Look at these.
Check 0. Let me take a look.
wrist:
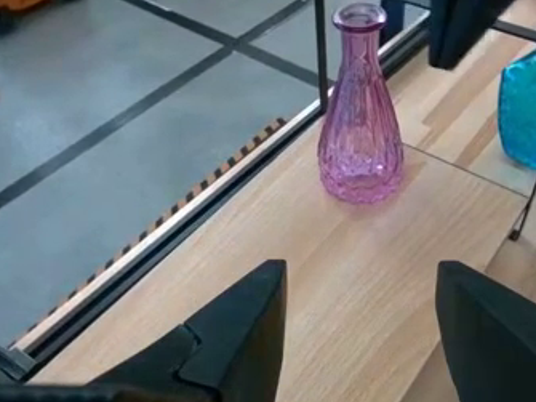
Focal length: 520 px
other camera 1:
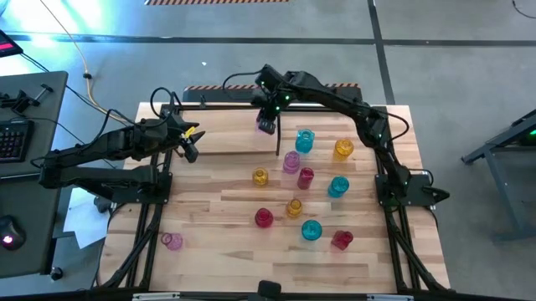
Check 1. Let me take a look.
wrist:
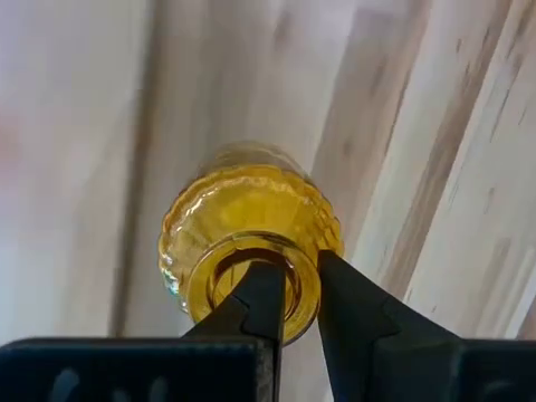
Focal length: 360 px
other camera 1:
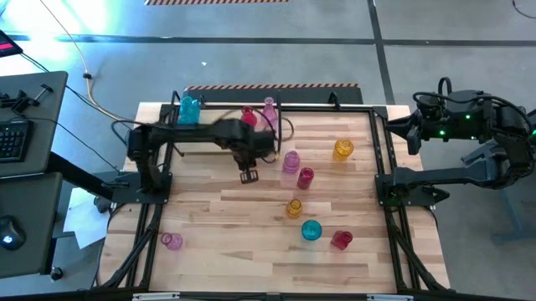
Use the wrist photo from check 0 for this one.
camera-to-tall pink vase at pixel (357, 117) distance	39 cm
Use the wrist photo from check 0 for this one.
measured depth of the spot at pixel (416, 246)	37 cm
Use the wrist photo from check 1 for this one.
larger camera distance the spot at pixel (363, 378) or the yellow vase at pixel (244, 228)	The yellow vase at pixel (244, 228)
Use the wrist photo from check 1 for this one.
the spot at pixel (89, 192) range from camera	20 cm
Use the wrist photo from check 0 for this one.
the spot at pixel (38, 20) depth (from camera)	262 cm
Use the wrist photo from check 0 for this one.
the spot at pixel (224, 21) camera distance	242 cm
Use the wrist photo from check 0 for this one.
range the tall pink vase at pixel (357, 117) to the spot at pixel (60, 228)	148 cm
